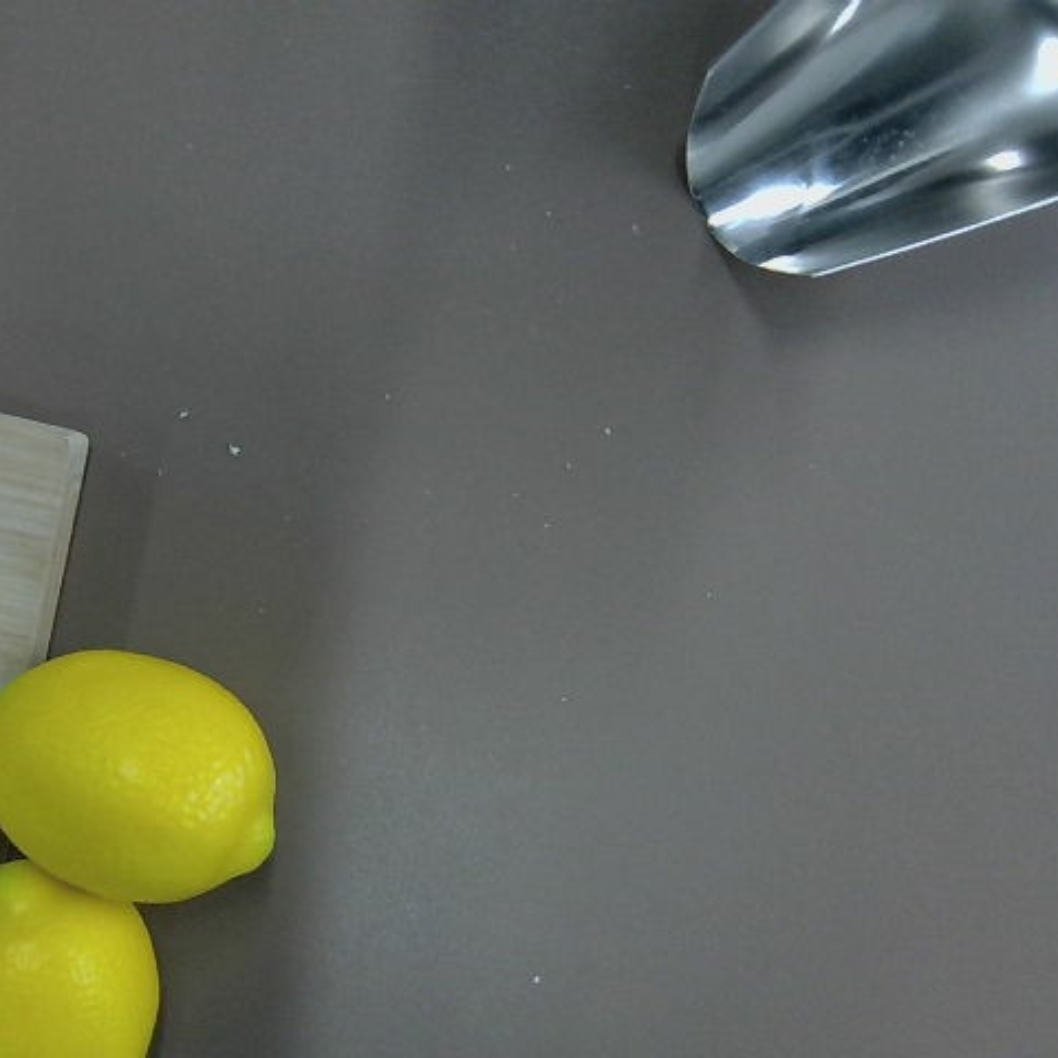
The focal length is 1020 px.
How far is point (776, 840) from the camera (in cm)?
33.3
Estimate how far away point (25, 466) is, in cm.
31.2
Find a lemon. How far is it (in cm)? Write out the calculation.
Pixel: (124, 772)
Edge pixels: (127, 653), (127, 902)
Span in the image = 902 - 653 = 249 px
Physical span ≈ 6.8 cm
Depth = focal length * physical span / span in the image = 1020 * 6.8 / 249 = 27.9 cm
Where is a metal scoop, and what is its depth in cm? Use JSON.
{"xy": [884, 111], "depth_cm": 29.2}
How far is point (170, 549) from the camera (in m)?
0.328
